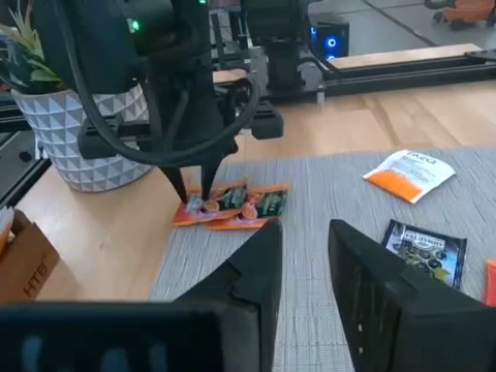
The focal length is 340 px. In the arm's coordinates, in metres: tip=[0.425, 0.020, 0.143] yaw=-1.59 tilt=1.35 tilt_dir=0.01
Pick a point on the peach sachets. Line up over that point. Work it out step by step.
Peach sachets: at (233, 203)
Going straight down, the gripper lands: below the picture
Gap right in the picture ≈ -0.067 m
Gap up in the picture ≈ 0.204 m
Picture right, in the arm's axes = (cos(yaw), sin(yaw)) = (cos(-1.59), sin(-1.59)) = (-0.019, -1.000)
Picture up, in the arm's axes = (-sin(yaw), cos(yaw)) = (1.000, -0.019)
Move = gap right × picture right + gap up × picture up = -0.067 × (-0.019, -1.000) + 0.204 × (1.000, -0.019) = (0.205, 0.063) m
New position = tip + move = (0.425, 0.020) + (0.205, 0.063) = (0.630, 0.083) m
Length of the move = √(0.205² + 0.063²) = 0.214 m
Lined up to begin with (within 0.02 m)? 0.214 ≥ 0.02, so no
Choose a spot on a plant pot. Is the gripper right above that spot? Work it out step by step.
Plant pot: at (58, 132)
Going straight down, the gripper lands: below the picture
Gap right in the picture ≈ -0.247 m
Gap up in the picture ≈ 0.246 m
Picture right, in the arm's axes = (cos(yaw), sin(yaw)) = (cos(-1.59), sin(-1.59)) = (-0.019, -1.000)
Picture up, in the arm's axes = (-sin(yaw), cos(yaw)) = (1.000, -0.019)
Move = gap right × picture right + gap up × picture up = -0.247 × (-0.019, -1.000) + 0.246 × (1.000, -0.019) = (0.251, 0.242) m
New position = tip + move = (0.425, 0.020) + (0.251, 0.242) = (0.676, 0.262) m
Length of the move = √(0.251² + 0.242²) = 0.349 m
Lined up (within 0.02 m)? 0.349 ≥ 0.02, so no
